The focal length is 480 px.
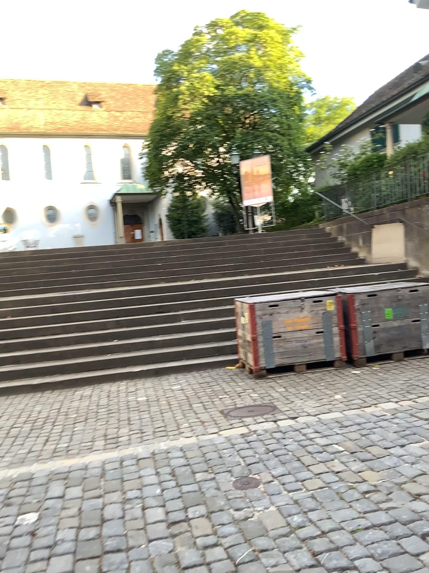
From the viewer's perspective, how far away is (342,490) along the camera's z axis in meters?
2.87

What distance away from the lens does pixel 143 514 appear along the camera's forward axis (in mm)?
2811

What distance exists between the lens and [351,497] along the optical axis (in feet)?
9.10

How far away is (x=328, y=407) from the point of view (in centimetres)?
451

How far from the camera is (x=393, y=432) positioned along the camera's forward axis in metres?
3.73

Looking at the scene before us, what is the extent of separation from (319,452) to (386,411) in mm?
1048

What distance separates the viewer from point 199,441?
3.98 m

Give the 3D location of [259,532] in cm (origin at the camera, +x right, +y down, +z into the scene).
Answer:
(24, 133, 251)

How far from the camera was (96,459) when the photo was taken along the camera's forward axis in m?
3.81

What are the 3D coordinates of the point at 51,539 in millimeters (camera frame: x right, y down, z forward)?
(-894, 1426, 2619)

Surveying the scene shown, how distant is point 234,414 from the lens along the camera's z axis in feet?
15.1

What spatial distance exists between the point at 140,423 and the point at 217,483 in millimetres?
1609

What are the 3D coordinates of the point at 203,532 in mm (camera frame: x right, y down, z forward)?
(-55, 1360, 2564)

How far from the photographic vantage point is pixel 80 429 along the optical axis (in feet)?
14.9
